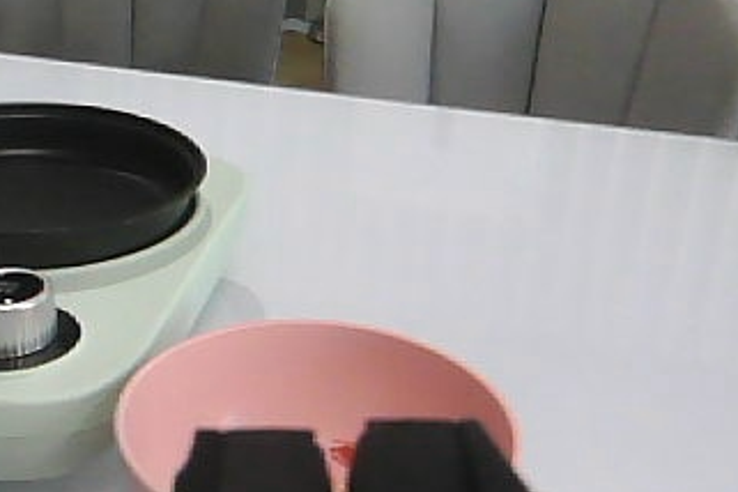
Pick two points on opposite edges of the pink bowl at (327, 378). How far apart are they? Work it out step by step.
True size ≈ 13.1 cm
Edge pixels: (115, 432), (489, 386)
Apparent size = √((489 − 115)² + (432 − 386)²) = 377 px
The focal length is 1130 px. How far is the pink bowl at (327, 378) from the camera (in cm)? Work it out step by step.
Depth = focal length × true size / apparent size = 1130 × 13.1 / 377 = 39.3 cm
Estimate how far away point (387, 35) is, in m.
1.289
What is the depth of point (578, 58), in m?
1.301
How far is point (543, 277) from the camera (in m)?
0.622
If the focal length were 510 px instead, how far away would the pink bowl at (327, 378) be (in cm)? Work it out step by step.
Depth = focal length × true size / apparent size = 510 × 13.1 / 377 = 17.7 cm
